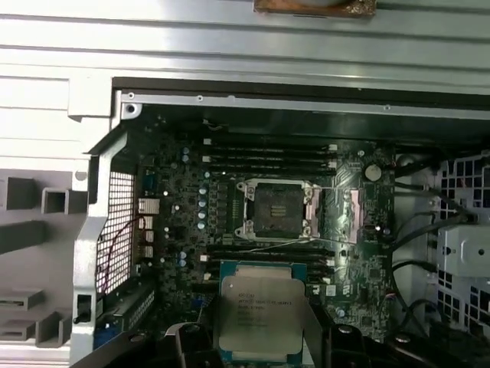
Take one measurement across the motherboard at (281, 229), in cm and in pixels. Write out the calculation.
Physical size ~ 29.8 cm
Opposite edges: (140, 223), (390, 234)
Size in pixels = sqrt((390 - 140)**2 + (234 - 223)**2) = 250 px
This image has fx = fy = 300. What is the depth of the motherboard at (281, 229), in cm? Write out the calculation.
Distance = focal length * physical size / size in pixels = 300 * 29.8 / 250 = 35.8 cm
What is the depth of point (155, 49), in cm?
38.8
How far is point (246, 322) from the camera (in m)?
0.154
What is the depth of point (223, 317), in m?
0.154
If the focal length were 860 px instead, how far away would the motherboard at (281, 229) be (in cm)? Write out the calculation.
Distance = focal length * physical size / size in pixels = 860 * 29.8 / 250 = 102.5 cm
